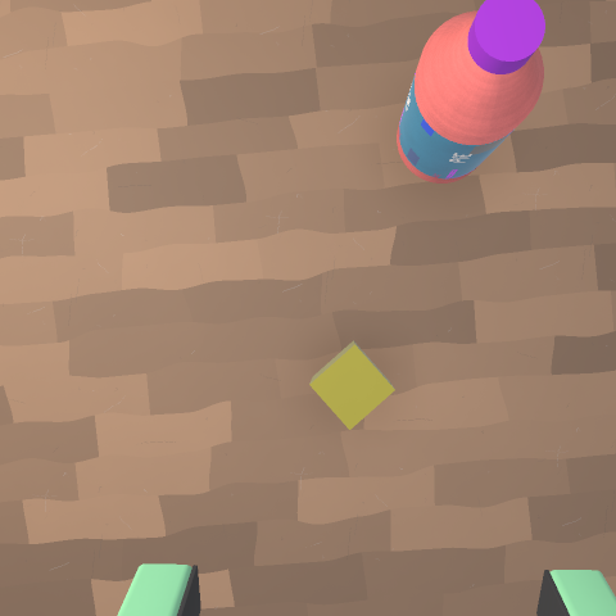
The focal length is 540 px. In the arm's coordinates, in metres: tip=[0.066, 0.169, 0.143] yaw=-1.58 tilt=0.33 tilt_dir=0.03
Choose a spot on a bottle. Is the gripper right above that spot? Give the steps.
Bottle: pixel (471, 89)
Going straight down, the gripper lands at: (351, 404)
Offset right in the picture: about 0.051 m
Offset up in the picture: about 0.167 m
Picture right, in the arm's axes = (cos(yaw), sin(yaw)) = (cos(-1.58), sin(-1.58)) = (-0.009, -1.000)
Picture up, in the arm's axes = (-sin(yaw), cos(yaw)) = (1.000, -0.009)
Move = offset right * picture right + offset up * picture up = 0.051 * (-0.009, -1.000) + 0.167 * (1.000, -0.009) = (0.167, -0.053) m
Goal = tip + move = (0.066, 0.169) + (0.167, -0.053) = (0.233, 0.116) m
Length of the move = sqrt(0.167^2 + (-0.053)^2) = 0.175 m
Lined up (within 0.02 m)? 0.175 >= 0.02, so no
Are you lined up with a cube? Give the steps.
Cube: pixel (352, 385)
Going straight down, the gripper lands at: (351, 404)
Offset right in the picture: about 0.000 m
Offset up in the picture: about 0.012 m
Picture right, in the arm's axes = (cos(yaw), sin(yaw)) = (cos(-1.58), sin(-1.58)) = (-0.009, -1.000)
Picture up, in the arm's axes = (-sin(yaw), cos(yaw)) = (1.000, -0.009)
Move = offset right * picture right + offset up * picture up = 0.000 * (-0.009, -1.000) + 0.012 * (1.000, -0.009) = (0.012, 0.000) m
Goal = tip + move = (0.066, 0.169) + (0.012, 0.000) = (0.078, 0.169) m
Length of the move = sqrt(0.012^2 + 0.000^2) = 0.012 m
Lined up (within 0.02 m)? 0.012 < 0.02, so yes
